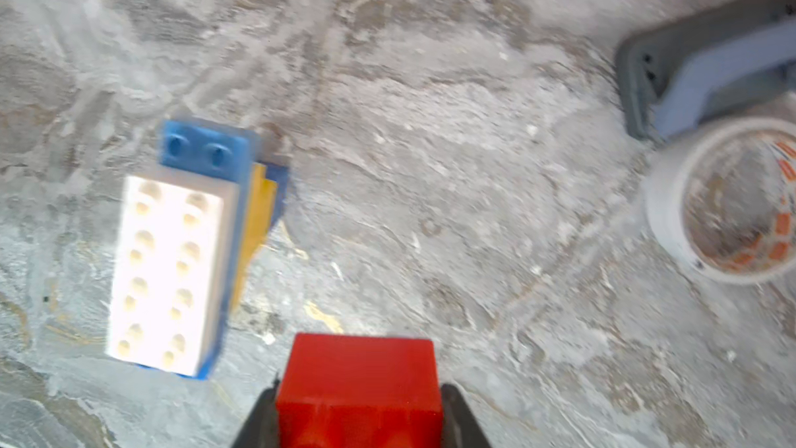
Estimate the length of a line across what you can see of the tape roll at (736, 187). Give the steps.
True size: about 9.6 cm
Opposite edges: (719, 121), (761, 281)
Size in pixels = sqrt((761 - 719)^2 + (281 - 121)^2) = 165 px
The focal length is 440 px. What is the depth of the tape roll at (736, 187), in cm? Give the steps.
Distance = focal length * true size / size in pixels = 440 * 9.6 / 165 = 25.6 cm
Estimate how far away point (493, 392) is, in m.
0.308
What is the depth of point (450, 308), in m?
0.300
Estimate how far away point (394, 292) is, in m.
0.299
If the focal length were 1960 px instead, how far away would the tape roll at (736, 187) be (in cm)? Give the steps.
Distance = focal length * true size / size in pixels = 1960 * 9.6 / 165 = 114.0 cm
